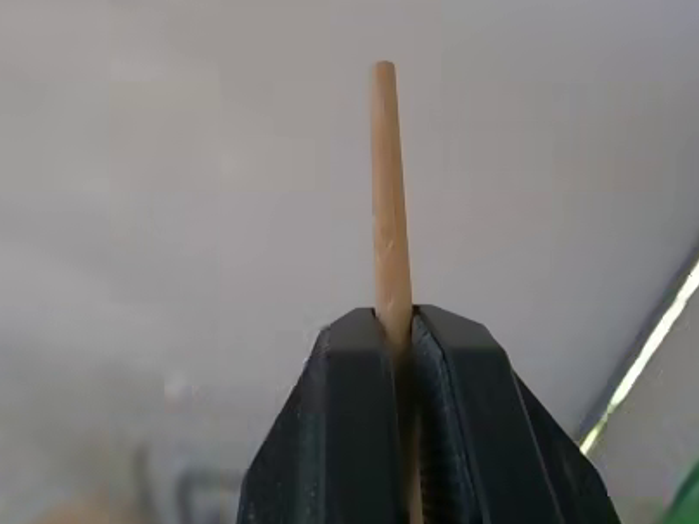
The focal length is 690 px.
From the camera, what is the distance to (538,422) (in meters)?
0.071

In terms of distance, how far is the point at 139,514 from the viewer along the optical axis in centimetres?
37.0

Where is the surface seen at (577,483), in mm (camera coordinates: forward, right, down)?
(65, 22, 21)

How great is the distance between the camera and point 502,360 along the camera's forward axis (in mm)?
76

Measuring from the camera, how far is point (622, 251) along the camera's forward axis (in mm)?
862

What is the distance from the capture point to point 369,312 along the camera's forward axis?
0.094 m

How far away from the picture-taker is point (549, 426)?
71 millimetres

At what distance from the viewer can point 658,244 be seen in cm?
87.3

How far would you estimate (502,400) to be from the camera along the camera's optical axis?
7.0cm

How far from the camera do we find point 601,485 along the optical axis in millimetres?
66
